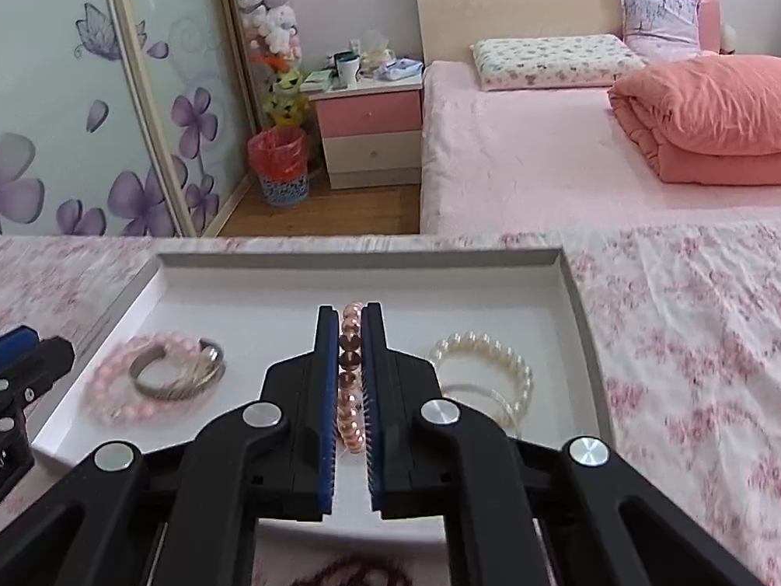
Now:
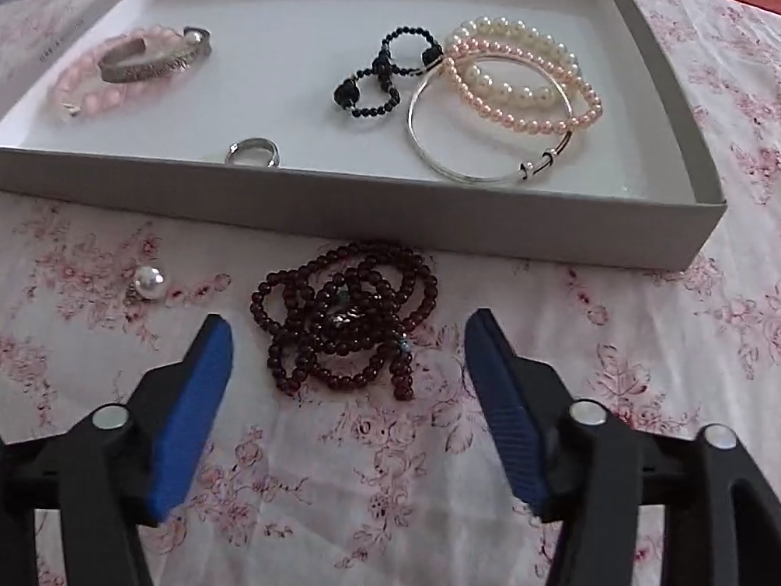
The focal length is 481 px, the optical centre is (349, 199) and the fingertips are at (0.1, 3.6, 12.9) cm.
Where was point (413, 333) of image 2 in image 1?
out of view
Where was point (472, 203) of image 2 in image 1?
[437, 545]
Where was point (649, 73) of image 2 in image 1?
[590, 384]
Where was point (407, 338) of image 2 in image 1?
out of view
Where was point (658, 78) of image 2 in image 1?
[594, 393]
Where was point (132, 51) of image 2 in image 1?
[156, 355]
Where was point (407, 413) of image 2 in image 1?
out of view
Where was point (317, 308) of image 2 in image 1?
out of view
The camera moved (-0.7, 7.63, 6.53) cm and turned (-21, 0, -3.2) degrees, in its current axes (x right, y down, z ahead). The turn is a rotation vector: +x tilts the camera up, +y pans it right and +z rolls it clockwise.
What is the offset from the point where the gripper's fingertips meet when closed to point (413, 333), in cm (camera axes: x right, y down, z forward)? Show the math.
Same point in image 1: out of view, so can't triangulate
Estimated depth ≈ 13.8 cm
Right of the camera ≈ 1.9 cm
Down from the camera ≈ 4.0 cm
Offset = (right, down, depth) - fingertips = (1.9, 4.0, 13.8) - (0.1, 3.6, 12.9) = (1.8, 0.4, 0.9) cm
Is that point where the fingertips would close? maybe
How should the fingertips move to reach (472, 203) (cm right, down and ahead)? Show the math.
Same point in image 1: (437, 545)
Lens distortion: too large to triangulate
Estimated depth ≈ 13.0 cm
Right of the camera = (x - centre x) · depth / focal length = (472 - 349) · 13.0 / 481 = 3.3 cm
Down from the camera = (y - centre y) · depth / focal length = (203 - 199) · 13.0 / 481 = 0.1 cm
Offset = (right, down, depth) - fingertips = (3.3, 0.1, 13.0) - (0.1, 3.6, 12.9) = (3.2, -3.5, 0.1) cm
Is that point where the fingertips would close? no
